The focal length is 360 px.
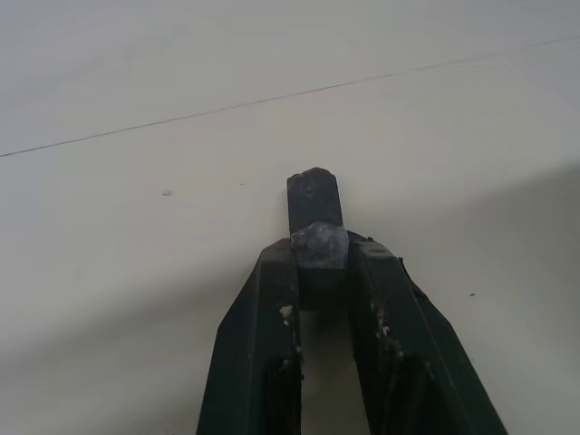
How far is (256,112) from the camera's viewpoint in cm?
15.2

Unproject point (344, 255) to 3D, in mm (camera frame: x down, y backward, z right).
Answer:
(9, -87, 13)

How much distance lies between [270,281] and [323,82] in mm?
119

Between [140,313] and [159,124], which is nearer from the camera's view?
[140,313]

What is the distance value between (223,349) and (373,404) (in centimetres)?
3.2

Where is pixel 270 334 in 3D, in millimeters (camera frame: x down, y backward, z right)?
(20, -62, -3)

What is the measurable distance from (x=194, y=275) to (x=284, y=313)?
0.05 meters

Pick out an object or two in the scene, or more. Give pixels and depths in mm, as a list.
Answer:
- small black cap (314, 201): 100 mm

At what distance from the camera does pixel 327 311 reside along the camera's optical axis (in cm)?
9.6

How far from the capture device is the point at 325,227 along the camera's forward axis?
0.09 meters

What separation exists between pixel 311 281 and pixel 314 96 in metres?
0.10

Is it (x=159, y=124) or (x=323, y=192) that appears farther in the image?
(x=159, y=124)

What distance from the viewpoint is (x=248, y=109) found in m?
0.15

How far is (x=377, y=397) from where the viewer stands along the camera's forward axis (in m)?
0.07

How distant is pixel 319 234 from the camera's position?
90 mm

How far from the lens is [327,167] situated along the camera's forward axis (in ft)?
0.42

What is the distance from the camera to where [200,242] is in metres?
0.11
